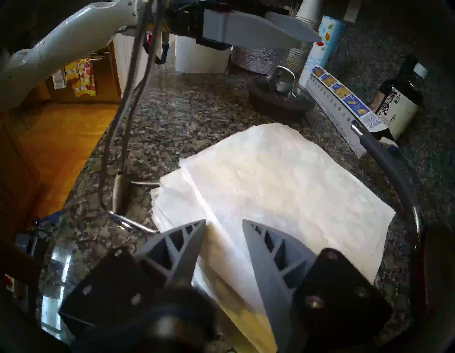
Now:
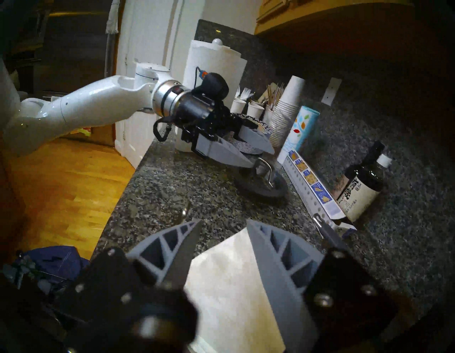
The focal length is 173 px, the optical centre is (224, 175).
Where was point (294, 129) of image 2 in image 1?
[316, 43]
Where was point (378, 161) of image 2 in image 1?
[415, 70]
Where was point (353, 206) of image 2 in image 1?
[392, 122]
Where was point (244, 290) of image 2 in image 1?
[268, 198]
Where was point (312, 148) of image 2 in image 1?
[338, 71]
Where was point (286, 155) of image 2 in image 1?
[309, 73]
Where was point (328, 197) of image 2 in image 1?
[364, 108]
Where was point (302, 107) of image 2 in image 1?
[324, 17]
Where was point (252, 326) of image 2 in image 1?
hidden
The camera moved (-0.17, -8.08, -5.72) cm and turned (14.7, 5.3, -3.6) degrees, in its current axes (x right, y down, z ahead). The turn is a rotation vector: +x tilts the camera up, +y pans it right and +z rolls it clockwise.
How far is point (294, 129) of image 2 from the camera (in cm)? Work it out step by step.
In image 1: (316, 43)
Lens distortion: too large to triangulate
Depth by eye: about 57.9 cm
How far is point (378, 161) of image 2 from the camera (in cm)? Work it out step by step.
In image 1: (415, 70)
Lens distortion: too large to triangulate
Depth by eye: about 34.5 cm
